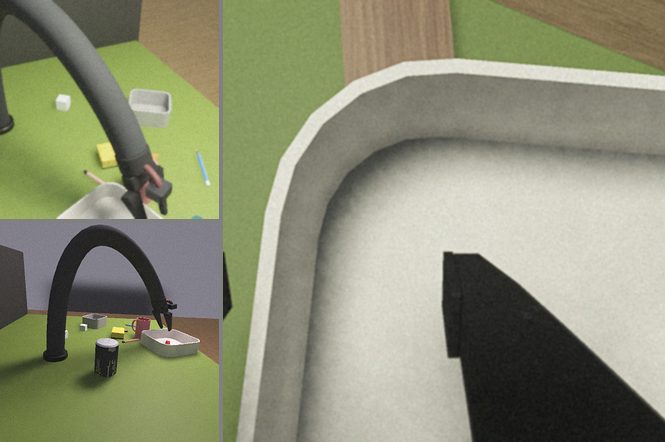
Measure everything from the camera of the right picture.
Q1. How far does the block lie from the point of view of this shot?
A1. Close to 15.8 cm.

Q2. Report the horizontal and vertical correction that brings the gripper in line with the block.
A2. Move 1.2 cm right and 5.5 cm up.

